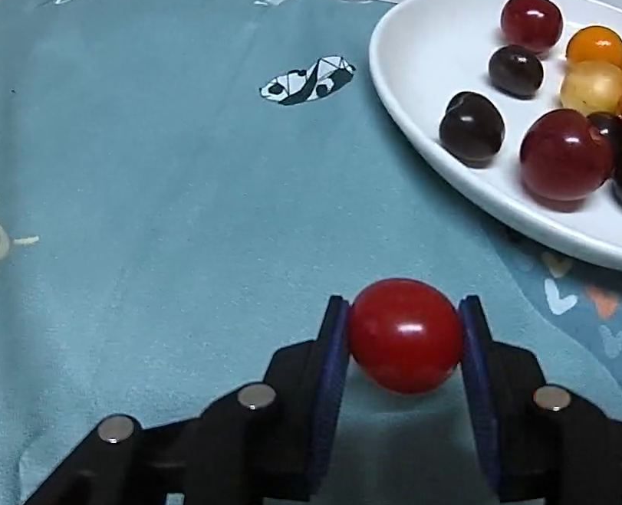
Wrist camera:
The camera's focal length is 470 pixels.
**Next: the small red tomato located at column 404, row 336 or the spot at column 498, row 212, which is closer to the camera?**
small red tomato located at column 404, row 336

**Which one is more distant from the lens: the spot at column 143, row 244 or the spot at column 504, row 457?**
spot at column 143, row 244

**Give the pixel coordinates of the teal patterned cloth.**
column 134, row 162

**At which pixel can you see a white oval plate, and how far away, in centimeters?**
column 426, row 63, 24.1 cm

